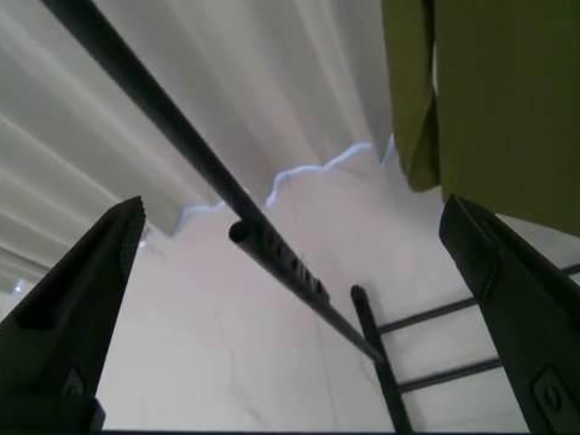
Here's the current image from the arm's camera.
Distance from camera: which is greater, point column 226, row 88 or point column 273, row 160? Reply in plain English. From the camera's viewpoint, the farther of point column 226, row 88 and point column 273, row 160 is point column 273, row 160.
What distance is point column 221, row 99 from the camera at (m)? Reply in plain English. The depth of point column 221, row 99 is 1.088m.
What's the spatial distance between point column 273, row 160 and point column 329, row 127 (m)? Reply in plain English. Point column 273, row 160 and point column 329, row 127 sit about 0.224m from each other.
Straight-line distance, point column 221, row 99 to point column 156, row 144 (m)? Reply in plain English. Point column 221, row 99 and point column 156, row 144 sit about 0.252m from each other.
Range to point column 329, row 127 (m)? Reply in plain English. Relative to the camera, point column 329, row 127 sits at a depth of 1.256m.
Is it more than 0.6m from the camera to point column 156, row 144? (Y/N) Y
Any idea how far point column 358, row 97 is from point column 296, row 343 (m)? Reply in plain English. A string stretched from point column 358, row 97 to point column 296, row 343 would measure 0.726m.
